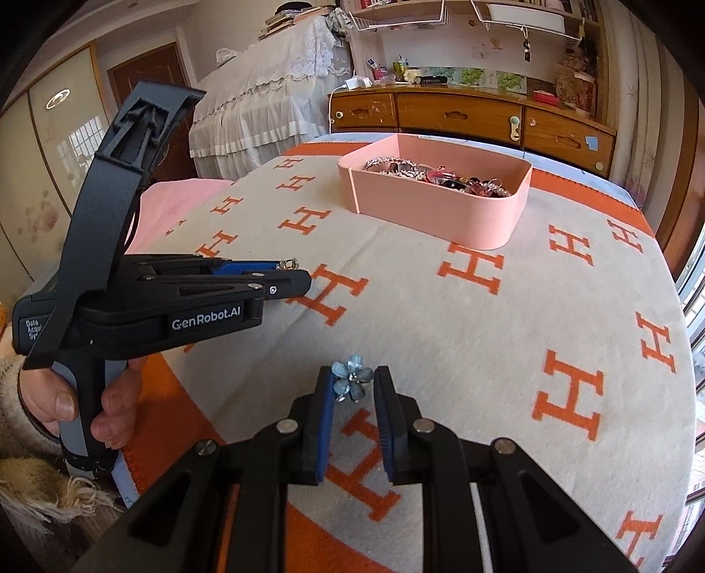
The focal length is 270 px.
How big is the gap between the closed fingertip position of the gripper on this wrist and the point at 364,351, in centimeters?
2.6

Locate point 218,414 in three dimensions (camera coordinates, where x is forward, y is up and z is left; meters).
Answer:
(0.138, -0.066, 0.081)

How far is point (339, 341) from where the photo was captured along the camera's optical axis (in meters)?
0.160

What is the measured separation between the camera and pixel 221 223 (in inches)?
12.26

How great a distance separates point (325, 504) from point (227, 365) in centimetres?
10.7

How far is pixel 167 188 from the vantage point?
113.9cm

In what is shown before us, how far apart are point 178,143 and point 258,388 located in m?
3.471

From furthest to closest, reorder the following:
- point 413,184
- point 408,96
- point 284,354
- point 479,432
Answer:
1. point 408,96
2. point 413,184
3. point 284,354
4. point 479,432

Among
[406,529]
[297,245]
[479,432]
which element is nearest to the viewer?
[406,529]

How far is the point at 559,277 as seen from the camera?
0.160m

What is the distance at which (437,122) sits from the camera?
2.642 ft

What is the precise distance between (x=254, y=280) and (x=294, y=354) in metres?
0.051

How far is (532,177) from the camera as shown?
273 mm

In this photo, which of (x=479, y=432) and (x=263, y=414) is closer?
(x=479, y=432)

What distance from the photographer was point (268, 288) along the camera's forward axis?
15.2 centimetres

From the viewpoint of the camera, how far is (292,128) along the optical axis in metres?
1.079

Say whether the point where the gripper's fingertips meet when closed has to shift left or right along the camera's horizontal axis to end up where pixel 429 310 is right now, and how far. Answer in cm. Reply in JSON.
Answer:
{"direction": "right", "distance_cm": 4.6}

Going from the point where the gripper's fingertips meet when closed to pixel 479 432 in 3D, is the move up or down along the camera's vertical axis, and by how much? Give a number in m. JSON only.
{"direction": "down", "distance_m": 0.025}

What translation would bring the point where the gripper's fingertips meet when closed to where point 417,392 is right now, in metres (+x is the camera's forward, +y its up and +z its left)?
(0.001, -0.009, -0.032)

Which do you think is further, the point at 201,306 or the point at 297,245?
the point at 297,245

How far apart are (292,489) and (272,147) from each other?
60.69 inches

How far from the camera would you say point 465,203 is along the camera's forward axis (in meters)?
0.172

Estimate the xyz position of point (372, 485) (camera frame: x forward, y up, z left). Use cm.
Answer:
(10.2, -8.3, -0.9)

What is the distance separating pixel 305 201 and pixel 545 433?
31.2cm

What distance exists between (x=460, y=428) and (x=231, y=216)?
34.4 cm

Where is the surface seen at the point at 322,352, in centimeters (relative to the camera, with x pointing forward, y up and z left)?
(15.7, -2.9, 1.8)

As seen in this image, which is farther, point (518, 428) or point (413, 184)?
point (413, 184)
